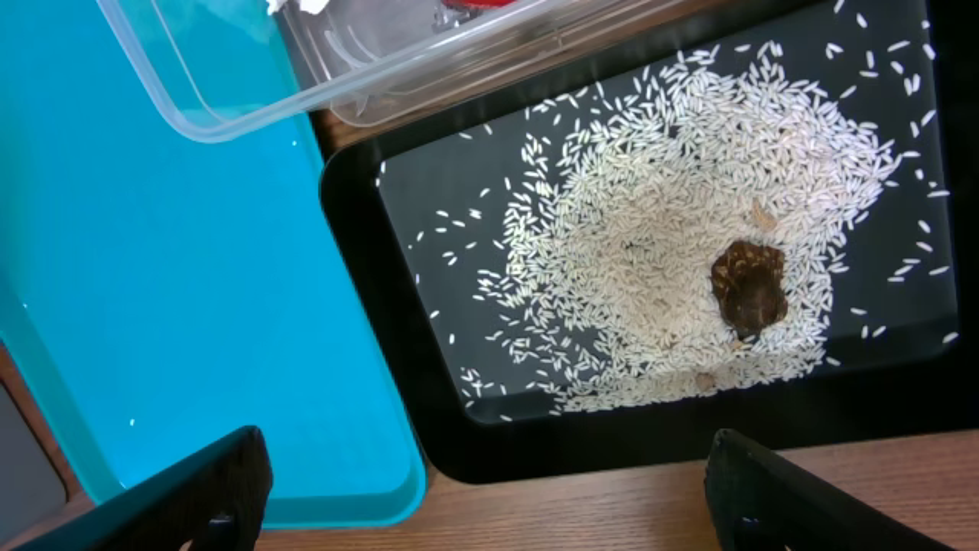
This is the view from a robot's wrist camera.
The sideways correction needed to align the end effector with the teal tray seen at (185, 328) is 8.0 inches to the left.
Measured from the camera, the teal tray is 13.1 inches away.
